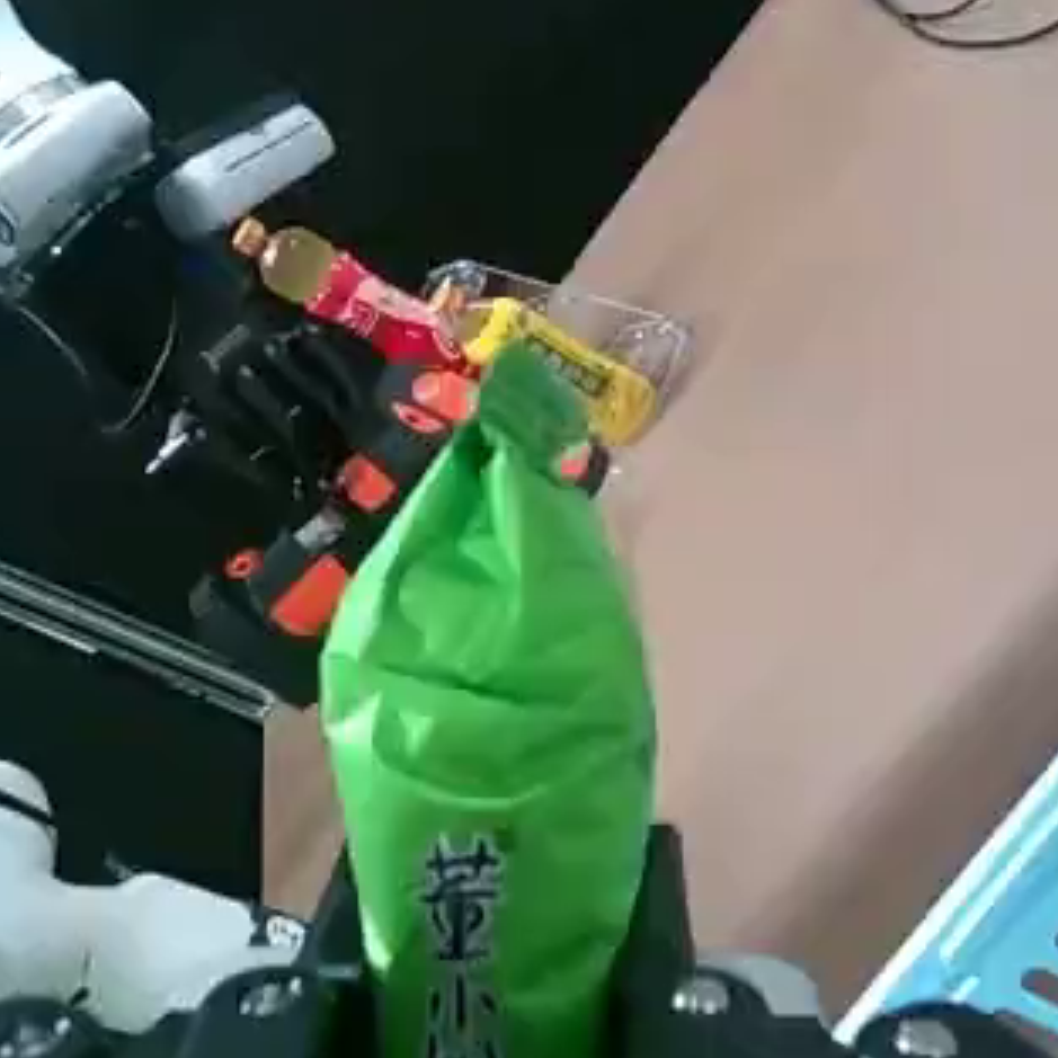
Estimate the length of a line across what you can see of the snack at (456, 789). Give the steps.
Actual span ≈ 3.0 cm
Opposite edges: (339, 794), (653, 781)
Span in pixels = √((653 − 339)² + (794 − 781)²) = 314 px
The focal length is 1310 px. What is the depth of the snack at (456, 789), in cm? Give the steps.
Distance from the camera = focal length × actual span ÷ span in pixels = 1310 × 3.0 ÷ 314 = 12.5 cm
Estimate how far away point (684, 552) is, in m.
1.034
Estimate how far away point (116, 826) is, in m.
1.471
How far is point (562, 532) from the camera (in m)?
0.127
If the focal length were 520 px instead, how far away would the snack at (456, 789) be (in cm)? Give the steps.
Distance from the camera = focal length × actual span ÷ span in pixels = 520 × 3.0 ÷ 314 = 5.0 cm
